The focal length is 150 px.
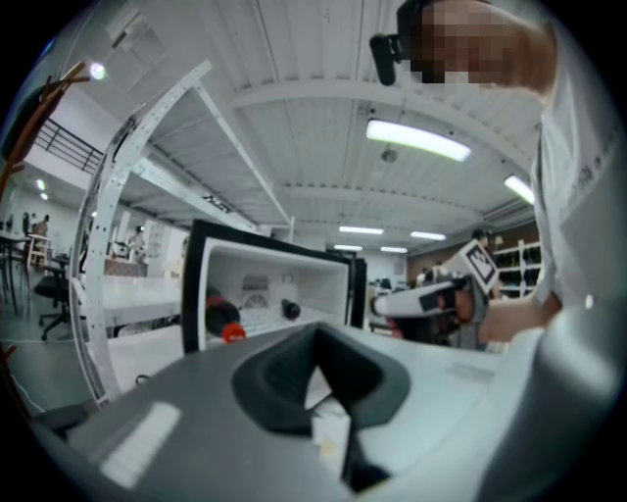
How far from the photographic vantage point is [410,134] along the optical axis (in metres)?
1.031

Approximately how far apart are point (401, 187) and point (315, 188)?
163.6 cm

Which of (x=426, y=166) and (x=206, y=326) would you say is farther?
(x=426, y=166)

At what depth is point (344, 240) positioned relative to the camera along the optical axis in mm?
5785

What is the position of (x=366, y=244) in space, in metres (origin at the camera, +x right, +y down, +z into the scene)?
(2.126, -0.268, 5.852)

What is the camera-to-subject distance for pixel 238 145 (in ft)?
2.192

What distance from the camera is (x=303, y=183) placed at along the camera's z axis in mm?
2701

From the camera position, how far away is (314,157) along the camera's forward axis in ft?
6.514

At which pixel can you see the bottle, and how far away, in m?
(219,316), 0.188 m

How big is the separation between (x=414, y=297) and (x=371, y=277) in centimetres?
646.8

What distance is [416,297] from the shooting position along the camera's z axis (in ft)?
0.482

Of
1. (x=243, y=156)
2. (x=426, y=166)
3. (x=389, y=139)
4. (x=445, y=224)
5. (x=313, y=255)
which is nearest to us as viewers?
(x=313, y=255)

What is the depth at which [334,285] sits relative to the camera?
45.5 cm

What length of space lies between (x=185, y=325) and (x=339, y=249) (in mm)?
5928

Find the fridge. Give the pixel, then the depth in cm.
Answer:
[269, 285], 47.0 cm

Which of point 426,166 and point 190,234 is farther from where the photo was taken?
point 426,166

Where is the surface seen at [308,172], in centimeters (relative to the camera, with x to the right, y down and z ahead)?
(-11.6, -135.1, 234.4)

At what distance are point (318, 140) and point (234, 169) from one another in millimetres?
1333

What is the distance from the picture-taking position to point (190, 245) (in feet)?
0.510
